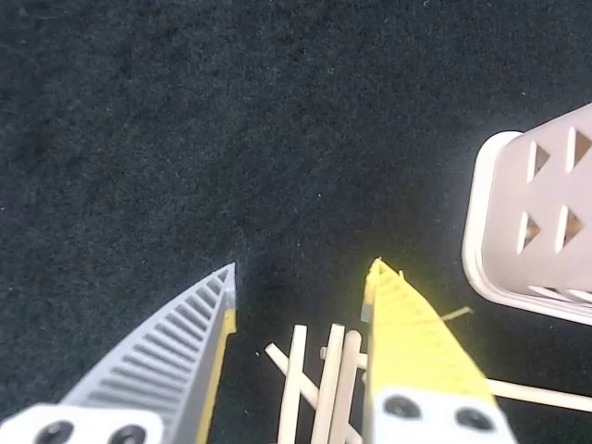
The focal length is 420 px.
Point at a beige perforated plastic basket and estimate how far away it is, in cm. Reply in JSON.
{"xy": [527, 245], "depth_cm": 14.1}
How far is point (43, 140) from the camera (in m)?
0.144
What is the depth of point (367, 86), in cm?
17.3
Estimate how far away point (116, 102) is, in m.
0.151
